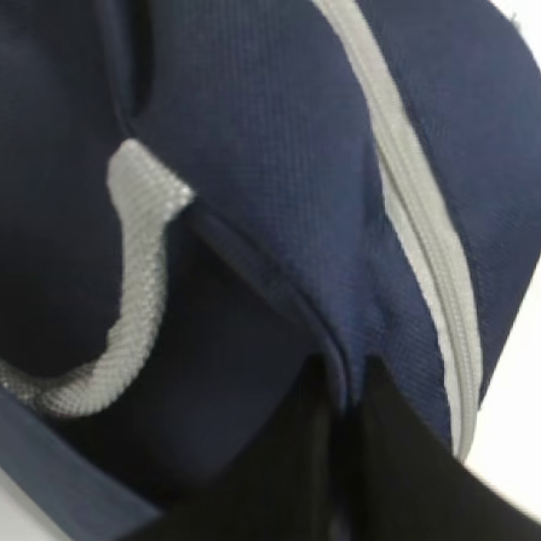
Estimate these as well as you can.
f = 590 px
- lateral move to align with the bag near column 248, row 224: left by 1.8cm
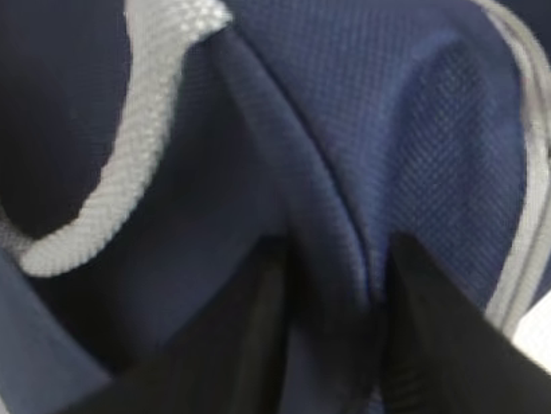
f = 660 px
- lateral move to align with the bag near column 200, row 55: left by 2.5cm
